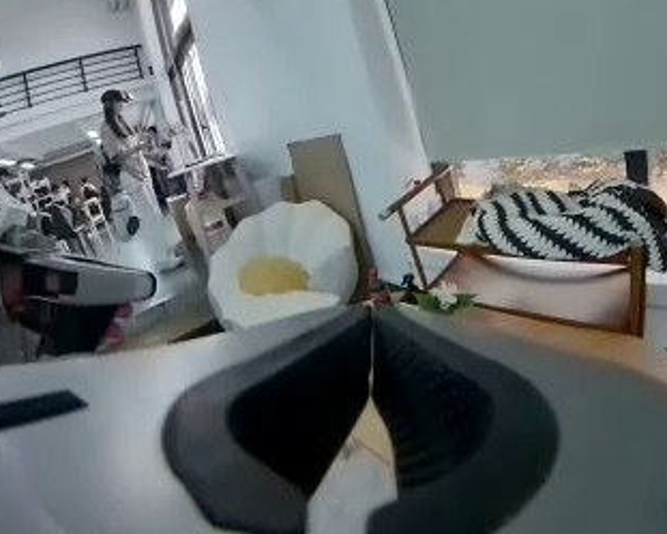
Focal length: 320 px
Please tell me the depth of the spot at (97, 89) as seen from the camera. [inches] 213.9
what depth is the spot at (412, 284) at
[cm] 100.1
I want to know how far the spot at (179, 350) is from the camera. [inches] 3.3
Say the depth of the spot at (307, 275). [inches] 75.5
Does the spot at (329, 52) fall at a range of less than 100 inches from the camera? yes
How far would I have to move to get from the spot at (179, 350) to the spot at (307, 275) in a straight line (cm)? 183.7
